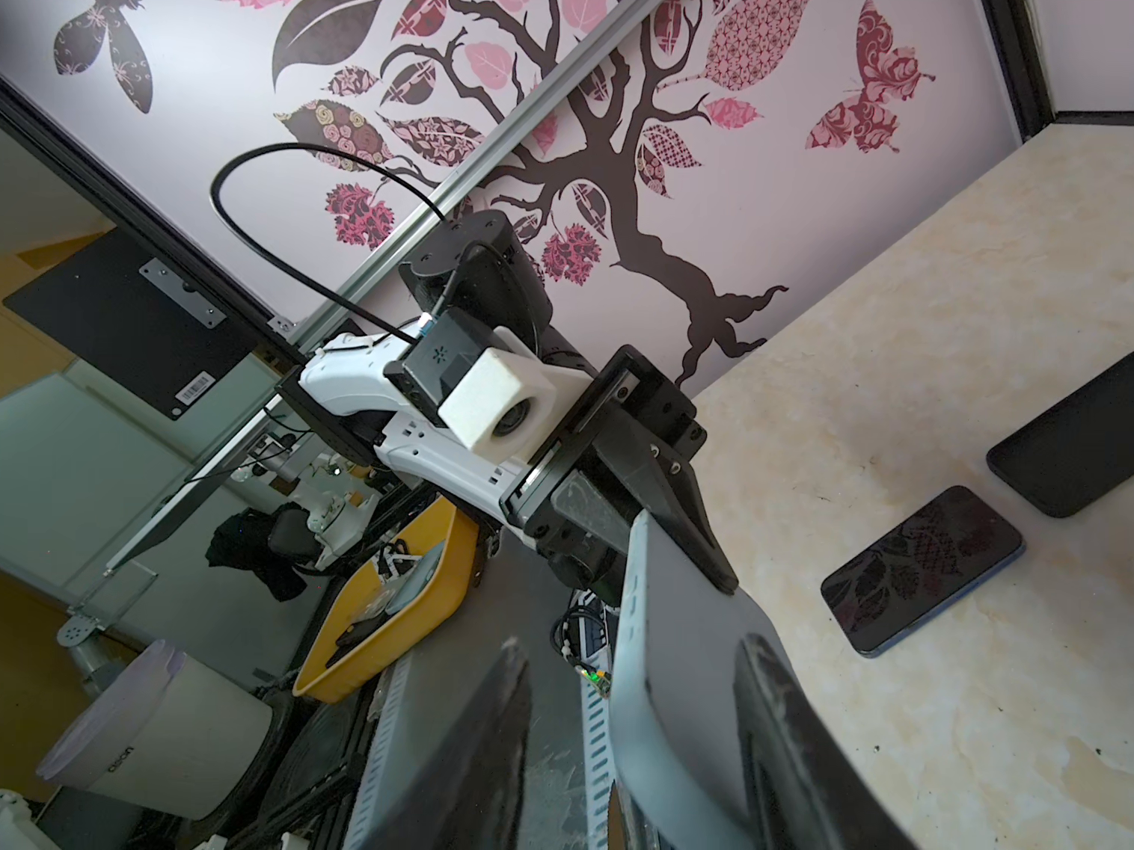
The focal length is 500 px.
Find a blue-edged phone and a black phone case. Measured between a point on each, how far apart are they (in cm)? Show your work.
Blue-edged phone: at (951, 546), depth: about 39.3 cm
Black phone case: at (1111, 427), depth: about 38.3 cm
Gap in the image plane: about 14.4 cm
Depth gap = 39.3 - 38.3 = 1.0 cm
Straight-line distance = sqrt(gap in the image plane^2 + depth gap^2) = sqrt(14.4^2 + 1.0^2) = 14.4 cm
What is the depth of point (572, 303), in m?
0.770
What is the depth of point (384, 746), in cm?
67.9
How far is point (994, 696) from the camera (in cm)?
32.4
